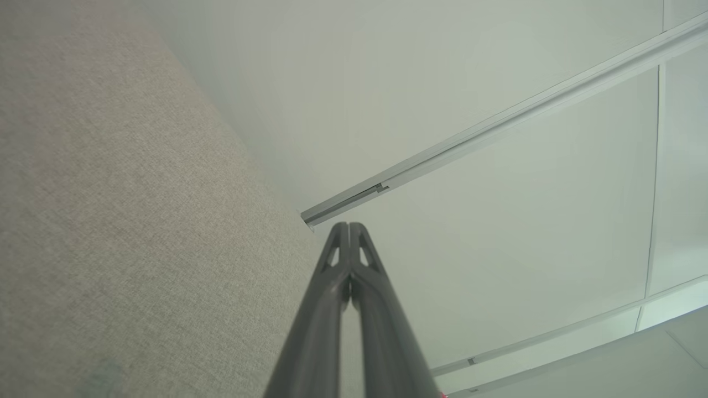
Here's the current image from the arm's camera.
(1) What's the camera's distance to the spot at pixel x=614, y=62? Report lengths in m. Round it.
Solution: Roughly 0.63 meters
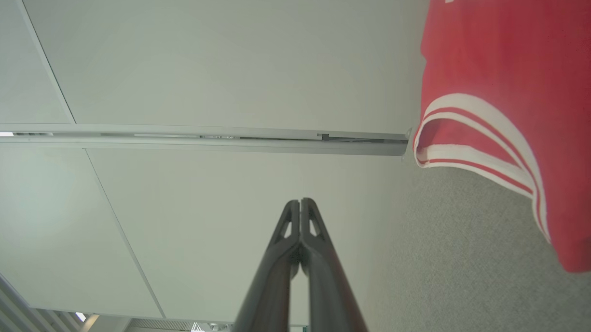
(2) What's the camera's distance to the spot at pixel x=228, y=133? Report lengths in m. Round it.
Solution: Roughly 0.74 meters
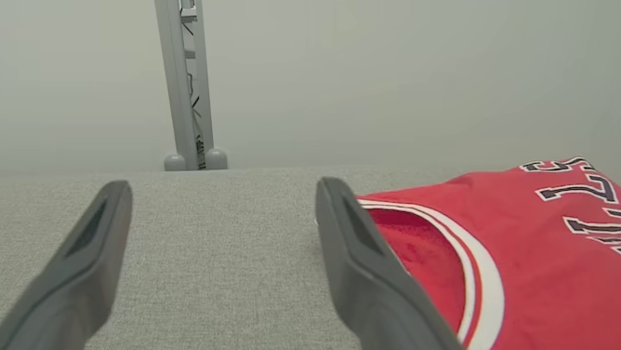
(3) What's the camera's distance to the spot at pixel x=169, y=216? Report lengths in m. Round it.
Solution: Roughly 0.41 meters
